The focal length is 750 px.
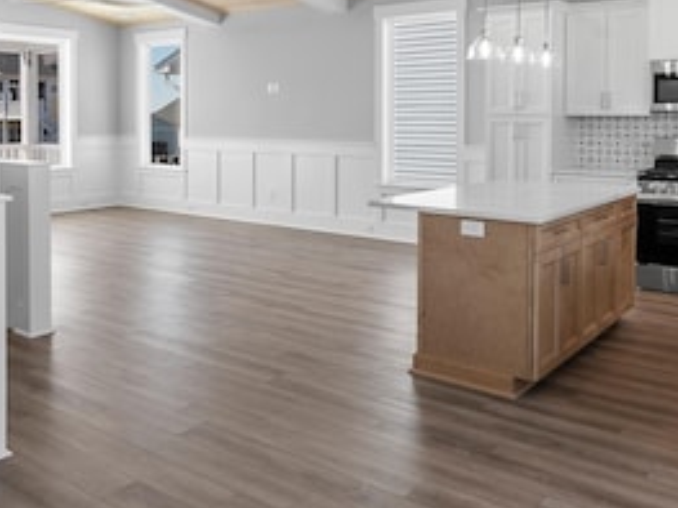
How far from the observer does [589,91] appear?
6464 millimetres

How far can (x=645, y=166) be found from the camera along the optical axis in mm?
6604

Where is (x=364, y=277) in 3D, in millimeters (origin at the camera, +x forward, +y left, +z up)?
(6337, -188, -153)

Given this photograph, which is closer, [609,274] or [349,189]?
[609,274]

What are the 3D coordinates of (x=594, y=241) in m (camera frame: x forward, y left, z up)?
(4.41, -1.42, 0.11)

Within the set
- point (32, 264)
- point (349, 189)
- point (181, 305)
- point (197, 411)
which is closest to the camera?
point (197, 411)

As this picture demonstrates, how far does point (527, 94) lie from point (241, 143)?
4.07 m

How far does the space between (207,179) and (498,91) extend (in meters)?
4.48

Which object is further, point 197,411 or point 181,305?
point 181,305

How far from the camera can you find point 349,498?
2.83 m

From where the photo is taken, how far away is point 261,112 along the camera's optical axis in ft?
30.3

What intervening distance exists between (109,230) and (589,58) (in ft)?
17.8

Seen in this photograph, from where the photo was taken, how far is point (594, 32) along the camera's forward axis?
20.9 feet

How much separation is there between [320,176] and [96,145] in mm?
3654

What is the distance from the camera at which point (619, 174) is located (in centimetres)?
669

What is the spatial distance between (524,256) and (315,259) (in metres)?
3.61

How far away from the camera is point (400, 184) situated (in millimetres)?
8232

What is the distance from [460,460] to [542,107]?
4.15 meters

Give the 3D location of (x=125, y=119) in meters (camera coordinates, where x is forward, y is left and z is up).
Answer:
(10.58, 3.16, 1.99)

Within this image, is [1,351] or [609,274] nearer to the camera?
[1,351]

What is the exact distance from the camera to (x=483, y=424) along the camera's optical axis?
3511 mm

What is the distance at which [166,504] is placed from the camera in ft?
8.96

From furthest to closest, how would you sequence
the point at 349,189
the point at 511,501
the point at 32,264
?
the point at 349,189 > the point at 32,264 > the point at 511,501
